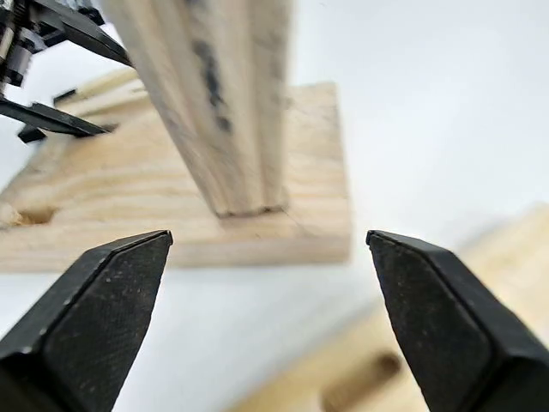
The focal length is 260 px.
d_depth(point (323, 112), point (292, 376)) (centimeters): 6
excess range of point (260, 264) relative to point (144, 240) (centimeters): 6
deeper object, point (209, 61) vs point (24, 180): point (24, 180)
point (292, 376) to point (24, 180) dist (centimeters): 22
